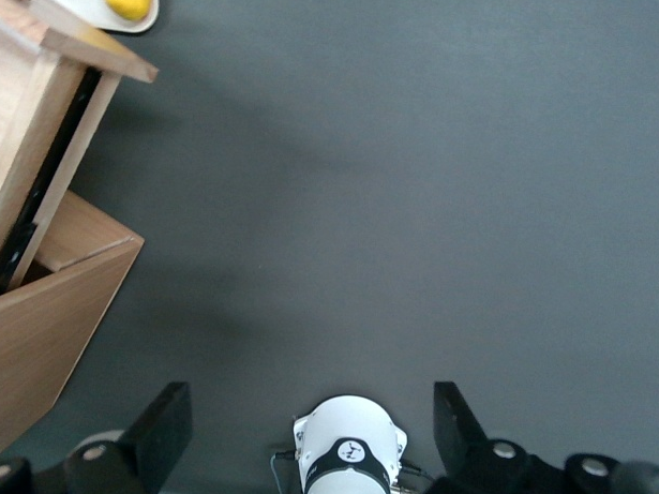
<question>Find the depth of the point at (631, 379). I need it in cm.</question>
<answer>63.4</answer>
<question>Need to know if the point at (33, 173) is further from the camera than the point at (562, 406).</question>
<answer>no</answer>
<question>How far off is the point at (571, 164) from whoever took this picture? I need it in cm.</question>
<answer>55.5</answer>
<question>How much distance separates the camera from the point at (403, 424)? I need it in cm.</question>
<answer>67.3</answer>
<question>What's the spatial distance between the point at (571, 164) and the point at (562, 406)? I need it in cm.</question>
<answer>38.3</answer>
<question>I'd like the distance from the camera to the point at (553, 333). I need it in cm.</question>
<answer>62.1</answer>
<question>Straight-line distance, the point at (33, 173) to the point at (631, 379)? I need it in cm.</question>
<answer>81.9</answer>
